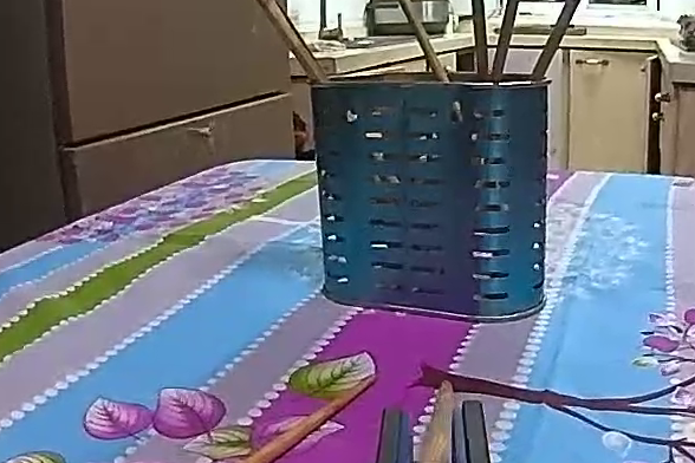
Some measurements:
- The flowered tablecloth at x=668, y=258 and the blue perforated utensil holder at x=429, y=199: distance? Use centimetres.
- 20.6cm.
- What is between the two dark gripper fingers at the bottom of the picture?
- The tip of a wooden stick
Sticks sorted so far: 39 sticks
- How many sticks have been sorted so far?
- 39 sticks
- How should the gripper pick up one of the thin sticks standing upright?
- Grip its upper end and lift straight up.
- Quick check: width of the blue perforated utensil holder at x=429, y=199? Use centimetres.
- 13.8cm.
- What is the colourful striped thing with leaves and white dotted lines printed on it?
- It is a tablecloth covering the table.
